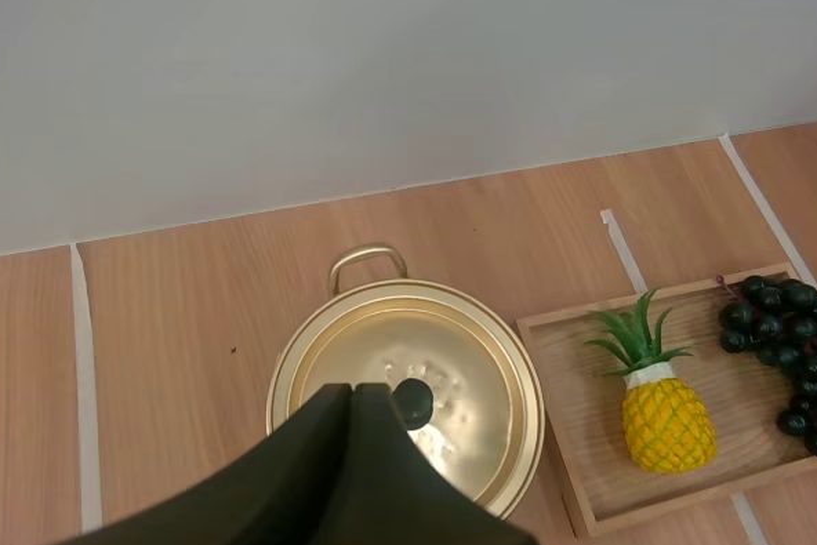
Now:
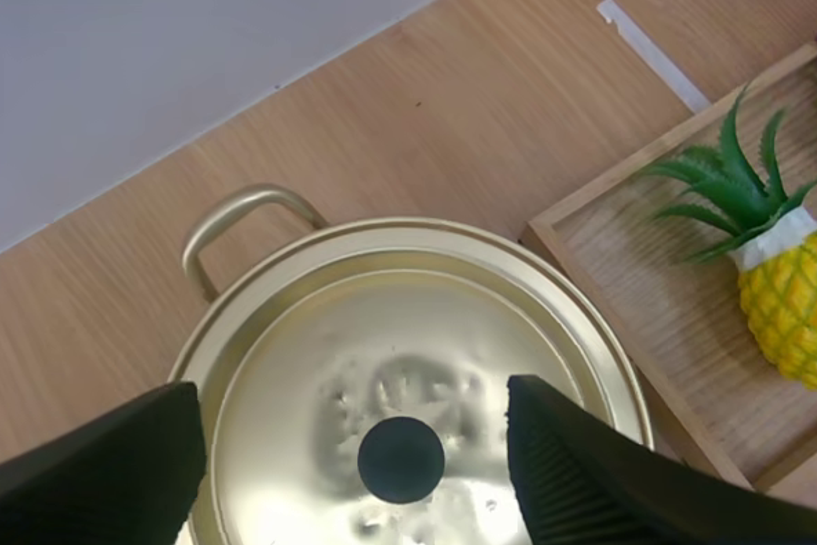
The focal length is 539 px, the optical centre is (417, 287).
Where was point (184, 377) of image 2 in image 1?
[309, 326]
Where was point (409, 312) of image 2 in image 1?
[437, 337]
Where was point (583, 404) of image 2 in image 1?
[511, 418]
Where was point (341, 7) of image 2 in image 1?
[449, 159]
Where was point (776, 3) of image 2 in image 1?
[707, 248]
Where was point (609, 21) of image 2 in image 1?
[604, 222]
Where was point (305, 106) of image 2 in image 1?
[406, 205]
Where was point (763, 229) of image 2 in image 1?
[641, 367]
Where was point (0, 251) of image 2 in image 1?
[193, 222]
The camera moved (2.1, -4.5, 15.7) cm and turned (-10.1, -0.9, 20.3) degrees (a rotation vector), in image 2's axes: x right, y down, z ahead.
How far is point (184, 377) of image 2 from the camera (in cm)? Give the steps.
In image 1: (309, 326)
Lens distortion: small
Corrected for the turn = (309, 326) rotated by (10.1, 0.9, -20.3) degrees = (321, 266)
Parallax in x = 321 - 184 = 137 px
Pixels from centre = 321 - 417 = -96 px
Depth = (focal length × move right - pixels from centre × move ahead) / parallax = (539 × 2.1 - (-96) × 15.7) / 137 = (1131.9 - (-1507.2)) / 137 = 2639.1 / 137 = 19.3 cm
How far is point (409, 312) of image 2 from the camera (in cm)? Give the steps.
In image 1: (437, 337)
Lens distortion: small
Corrected for the turn = (437, 337) rotated by (10.1, 0.9, -20.3) degrees = (445, 232)
Parallax in y = 232 - 312 = -80 px
Pixels from centre = 232 - 287 = -55 px
Depth = (focal length × move down - pixels from centre × move ahead) / parallax = (539 × (-4.5) - (-55) × 15.7) / (-80) = (-2425.5 - (-863.5)) / (-80) = -1562 / (-80) = 19.5 cm
